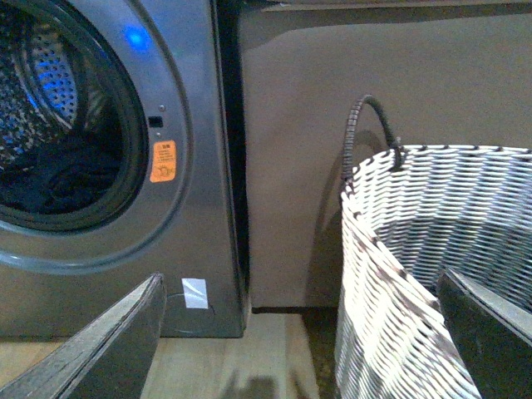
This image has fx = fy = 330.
Is the woven grey-and-white basket at [432, 250] beyond where the jaws end up after a 150 mm advance along their pointing direction?
A: Yes B: No

A

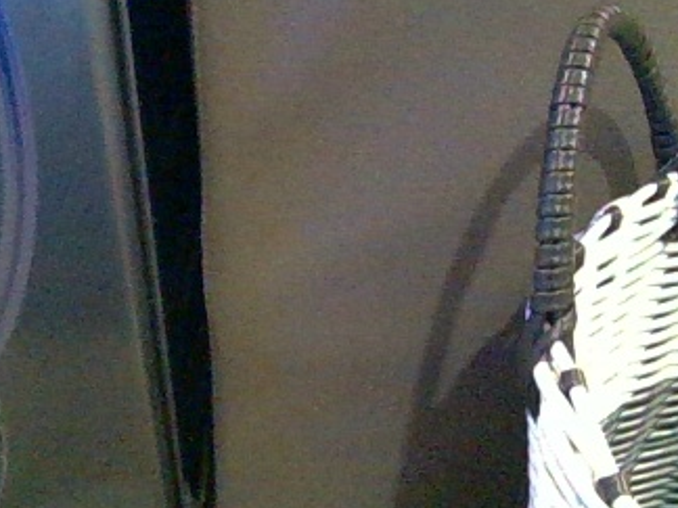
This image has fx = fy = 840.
Is the washing machine at [57, 21] beyond where the jaws end up after a 400 mm advance along their pointing direction?
A: Yes B: No

B

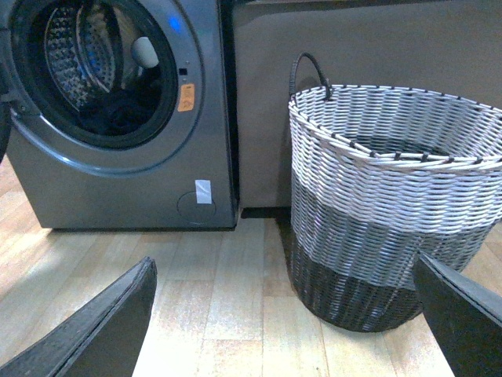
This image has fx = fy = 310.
Is the woven grey-and-white basket at [392, 213] beyond where the jaws end up after a 800 mm advance along their pointing direction?
A: Yes B: No

B

